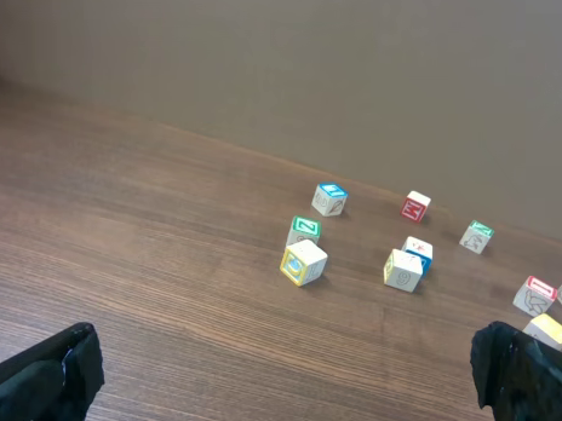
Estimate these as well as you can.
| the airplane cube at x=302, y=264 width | 4.2 centimetres. |
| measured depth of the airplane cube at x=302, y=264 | 36.8 centimetres. |
